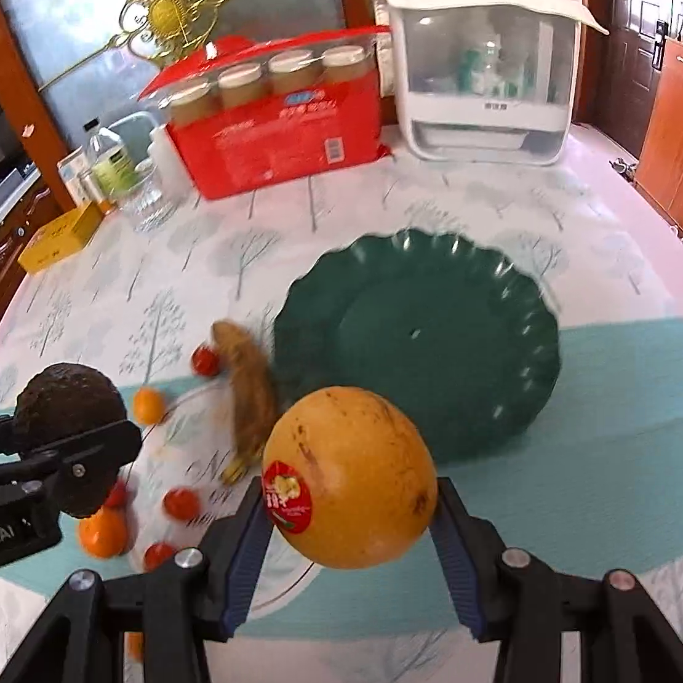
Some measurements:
Prompt: In the photo, compared with the empty green plate seen at (417, 357), is the yellow stickered fruit seen at (349, 477) down or up?
Response: down

Prompt: Taking the empty green plate seen at (417, 357) as the fixed target, in which direction, right or left, must the banana travel within the frame?
Response: right

Prompt: With respect to the camera, is the banana moved farther or closer when it's brought to the yellow stickered fruit seen at (349, 477)?
Response: closer

Prompt: Relative to where the empty green plate seen at (417, 357) is, is the yellow stickered fruit seen at (349, 477) farther from the lens or closer to it?
Response: closer

Prompt: Does the yellow stickered fruit seen at (349, 477) measure wider than 62 millimeters? (yes/no)
Response: No

